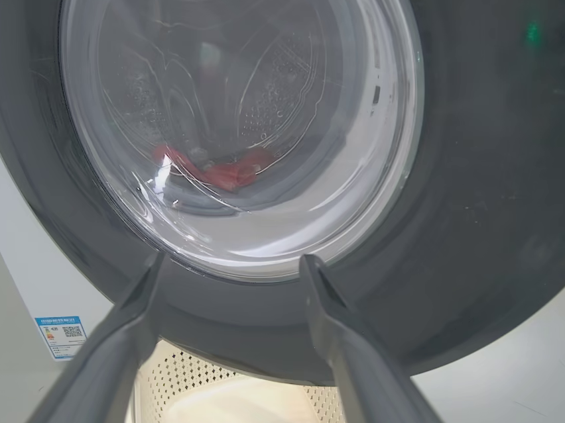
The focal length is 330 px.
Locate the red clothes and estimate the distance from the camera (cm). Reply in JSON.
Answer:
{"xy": [220, 173], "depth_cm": 42.6}

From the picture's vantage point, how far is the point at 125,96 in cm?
33.6

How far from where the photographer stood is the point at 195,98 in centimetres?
37.6

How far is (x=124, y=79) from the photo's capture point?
32.7cm

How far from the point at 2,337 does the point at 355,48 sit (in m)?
0.723

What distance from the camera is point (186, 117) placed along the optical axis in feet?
1.258

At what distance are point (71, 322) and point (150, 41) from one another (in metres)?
0.394

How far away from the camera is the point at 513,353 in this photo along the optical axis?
2.164 feet

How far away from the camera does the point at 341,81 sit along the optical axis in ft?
1.214

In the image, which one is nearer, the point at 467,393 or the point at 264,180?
the point at 264,180

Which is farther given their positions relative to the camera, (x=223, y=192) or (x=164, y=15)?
(x=223, y=192)

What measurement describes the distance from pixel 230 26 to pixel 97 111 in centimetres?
16.7

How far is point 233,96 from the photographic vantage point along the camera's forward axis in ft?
1.259

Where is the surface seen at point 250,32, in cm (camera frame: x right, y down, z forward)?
(-3.4, -19.2, 34.4)

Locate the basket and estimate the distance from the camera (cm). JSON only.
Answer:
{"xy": [213, 408], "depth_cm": 47.7}

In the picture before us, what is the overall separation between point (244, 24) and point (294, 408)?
524 mm

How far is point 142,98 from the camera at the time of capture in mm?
349

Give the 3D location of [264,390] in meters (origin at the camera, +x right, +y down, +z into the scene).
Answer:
(-0.029, 0.284, 0.513)

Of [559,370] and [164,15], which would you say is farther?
[559,370]
